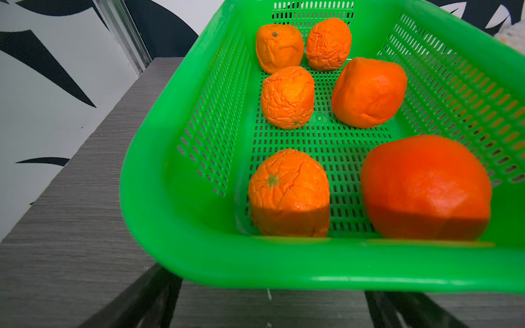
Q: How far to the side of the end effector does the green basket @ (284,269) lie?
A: Right by 0.005 m
